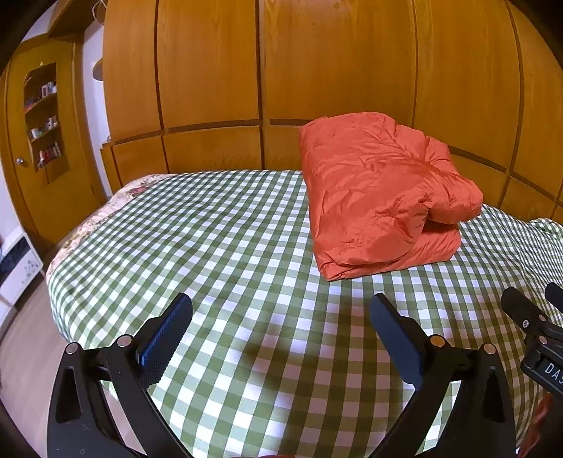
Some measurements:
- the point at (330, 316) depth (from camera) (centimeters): 22.5
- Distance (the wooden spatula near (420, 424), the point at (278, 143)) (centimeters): can't see any wooden spatula
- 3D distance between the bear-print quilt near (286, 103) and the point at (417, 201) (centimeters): no bear-print quilt in this image
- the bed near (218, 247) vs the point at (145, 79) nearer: bed near (218, 247)
